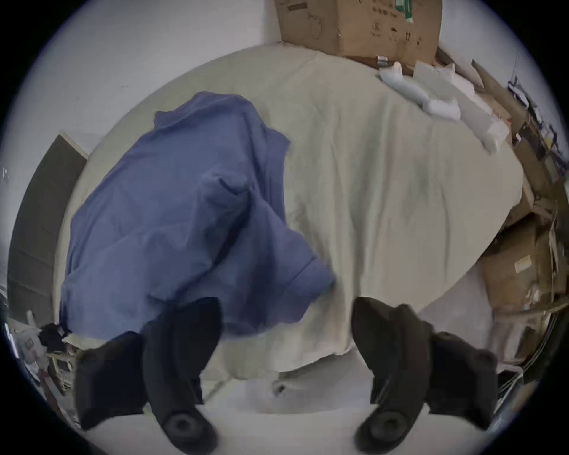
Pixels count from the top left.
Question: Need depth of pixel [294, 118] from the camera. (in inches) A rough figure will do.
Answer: Approx. 8 in.

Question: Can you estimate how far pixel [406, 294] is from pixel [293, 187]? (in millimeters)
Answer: Approx. 142 mm.

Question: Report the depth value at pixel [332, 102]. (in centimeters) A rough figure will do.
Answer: Approx. 21 cm.

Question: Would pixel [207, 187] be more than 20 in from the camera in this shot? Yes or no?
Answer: No.

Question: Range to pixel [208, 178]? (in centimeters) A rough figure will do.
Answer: Approx. 20 cm.

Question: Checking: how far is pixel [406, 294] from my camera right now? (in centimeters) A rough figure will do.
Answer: Approx. 11 cm.

